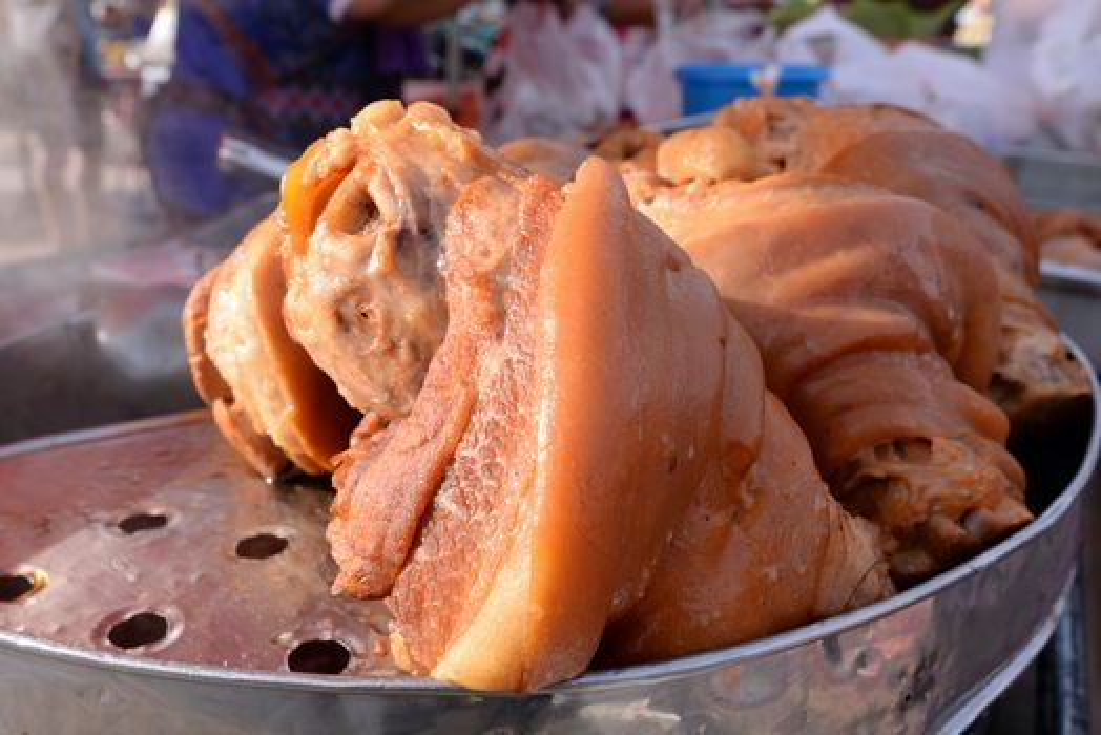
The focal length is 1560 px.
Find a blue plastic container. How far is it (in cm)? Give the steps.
Location: (740, 85)
Edge pixels: (681, 89), (828, 76)
Span in pixels = √((828 − 681)² + (89 − 76)²) = 148 px
Physical span ≈ 18.0 cm
Distance from the camera = focal length × physical span / span in pixels = 1560 × 18.0 / 148 = 189.7 cm
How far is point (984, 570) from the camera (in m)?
0.99
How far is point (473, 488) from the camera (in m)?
0.95
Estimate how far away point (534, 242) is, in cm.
95.4
